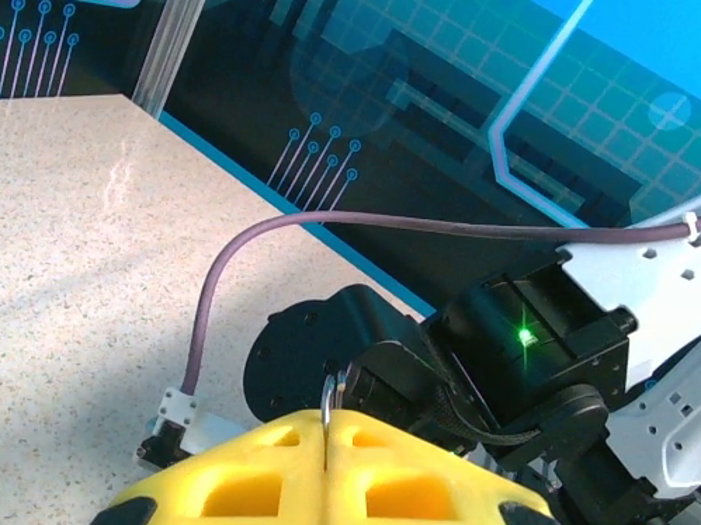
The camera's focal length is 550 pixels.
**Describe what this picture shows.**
A yellow gripper points toward a pale speckled surface, with black robotic parts, a purple cable and a dark panel with blue circuit-like graphics around it.

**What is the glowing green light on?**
The green light is on a black piece of the robotic equipment.

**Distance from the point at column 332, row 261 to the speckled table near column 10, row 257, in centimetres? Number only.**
40.3

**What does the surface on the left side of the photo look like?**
It is a smooth, pale tabletop covered in small speckles.

